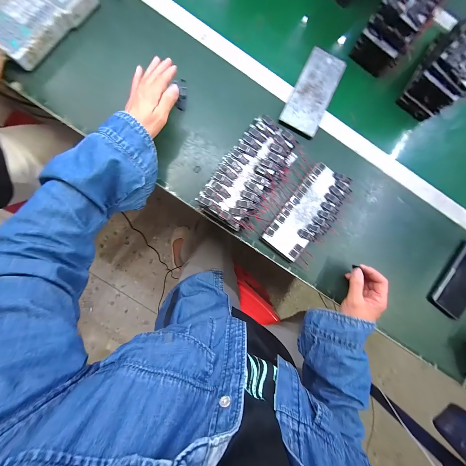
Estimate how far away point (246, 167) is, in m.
0.363
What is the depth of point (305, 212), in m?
0.403
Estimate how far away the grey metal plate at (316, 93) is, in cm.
44.1
